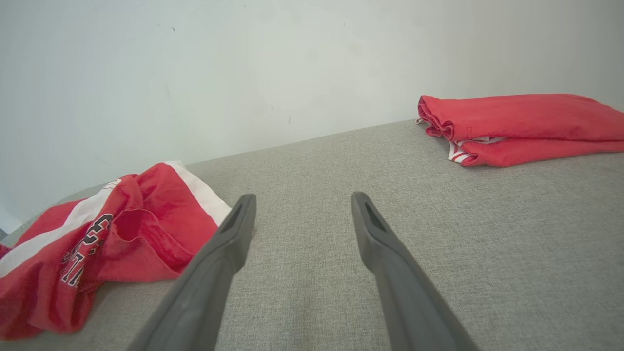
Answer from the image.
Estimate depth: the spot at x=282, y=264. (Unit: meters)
0.198 meters
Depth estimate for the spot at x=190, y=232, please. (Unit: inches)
9.2 inches
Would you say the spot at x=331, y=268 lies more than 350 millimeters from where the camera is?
no
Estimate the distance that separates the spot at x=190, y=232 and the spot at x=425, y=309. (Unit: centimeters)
23.1 centimeters
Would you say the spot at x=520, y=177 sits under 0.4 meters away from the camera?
yes
